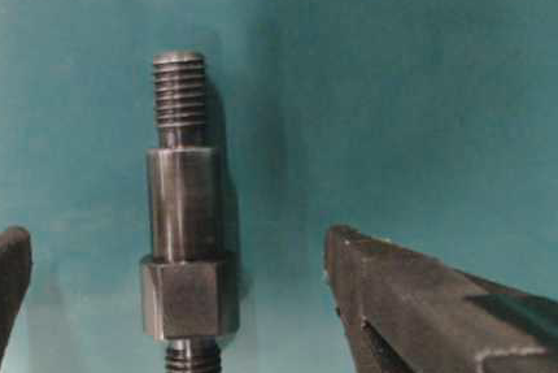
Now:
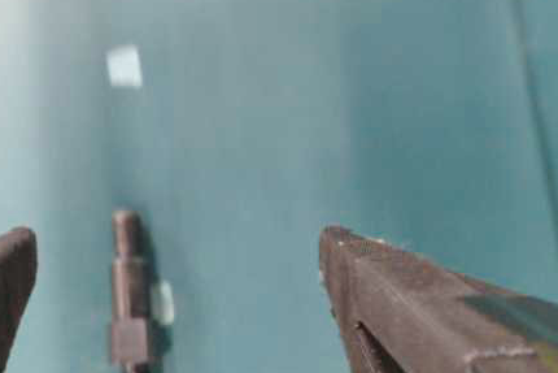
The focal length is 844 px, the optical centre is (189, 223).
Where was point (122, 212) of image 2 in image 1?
[172, 56]
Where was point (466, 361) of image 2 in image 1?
on the gripper
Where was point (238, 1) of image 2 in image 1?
out of view
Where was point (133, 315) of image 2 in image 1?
[189, 255]
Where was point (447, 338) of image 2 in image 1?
on the gripper
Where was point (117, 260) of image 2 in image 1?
[162, 150]
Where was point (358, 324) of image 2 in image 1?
on the gripper
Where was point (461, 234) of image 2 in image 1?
out of view
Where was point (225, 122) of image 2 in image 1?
out of view
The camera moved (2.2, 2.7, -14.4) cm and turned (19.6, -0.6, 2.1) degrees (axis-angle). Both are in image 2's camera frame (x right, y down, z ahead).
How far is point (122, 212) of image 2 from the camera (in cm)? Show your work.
In image 1: (172, 56)
Lens distortion: small
Corrected for the turn = (172, 56) rotated by (-19.6, 0.6, -2.1) degrees = (180, 348)
Disparity in y = 348 − 212 = 136 px
Pixels from centre = 348 − 223 = 125 px
Depth = (focal length × move down − pixels from centre × move ahead) / disparity = (844 × 2.7 − 125 × (-14.4)) / 136 = (2278.8 − (-1800)) / 136 = 4078.8 / 136 = 30.0 cm
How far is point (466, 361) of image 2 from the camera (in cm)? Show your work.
In image 1: it moves with the camera, so can't triangulate
Estimated depth ≈ 9.2 cm
